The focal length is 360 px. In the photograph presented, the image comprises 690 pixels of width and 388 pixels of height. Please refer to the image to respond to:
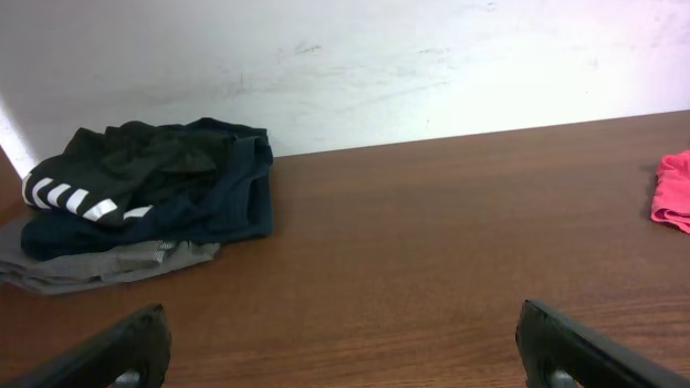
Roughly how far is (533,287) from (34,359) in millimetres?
441

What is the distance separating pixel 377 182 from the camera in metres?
0.517

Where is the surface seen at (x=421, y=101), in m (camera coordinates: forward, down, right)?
(0.596, -0.154, 0.128)

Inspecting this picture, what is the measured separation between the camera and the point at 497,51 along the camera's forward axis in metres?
0.557

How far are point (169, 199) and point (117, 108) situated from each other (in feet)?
1.046

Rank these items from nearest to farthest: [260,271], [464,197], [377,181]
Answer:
[260,271] < [464,197] < [377,181]

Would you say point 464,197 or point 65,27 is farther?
point 65,27

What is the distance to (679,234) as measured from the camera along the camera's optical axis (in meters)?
0.351

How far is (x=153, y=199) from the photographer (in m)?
0.395

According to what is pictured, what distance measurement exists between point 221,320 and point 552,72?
1.959 feet

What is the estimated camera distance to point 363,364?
0.271 m

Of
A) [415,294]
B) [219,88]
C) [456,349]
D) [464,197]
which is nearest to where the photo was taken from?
[456,349]

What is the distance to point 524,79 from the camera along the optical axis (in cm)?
57.8

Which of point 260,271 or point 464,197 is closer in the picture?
point 260,271

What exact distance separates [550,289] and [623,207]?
0.567ft

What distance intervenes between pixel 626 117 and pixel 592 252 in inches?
15.98

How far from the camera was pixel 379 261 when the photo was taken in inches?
14.55

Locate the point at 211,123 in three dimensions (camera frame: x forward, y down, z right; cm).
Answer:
(58.9, -11.6, -21.9)

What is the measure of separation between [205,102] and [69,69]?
0.214m

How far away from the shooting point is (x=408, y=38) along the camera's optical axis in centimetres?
54.8

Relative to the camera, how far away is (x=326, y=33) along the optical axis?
545mm

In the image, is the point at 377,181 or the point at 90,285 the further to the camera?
the point at 377,181

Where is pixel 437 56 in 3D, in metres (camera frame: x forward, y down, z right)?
(0.562, -0.215, 0.145)
